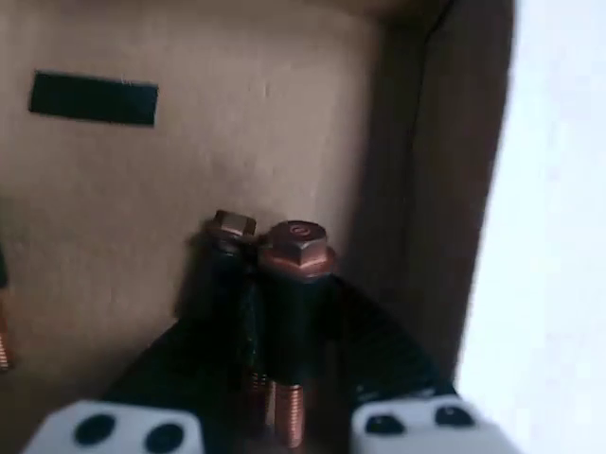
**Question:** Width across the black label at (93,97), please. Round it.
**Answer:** 2 centimetres.

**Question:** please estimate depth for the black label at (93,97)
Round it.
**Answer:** 17 centimetres.

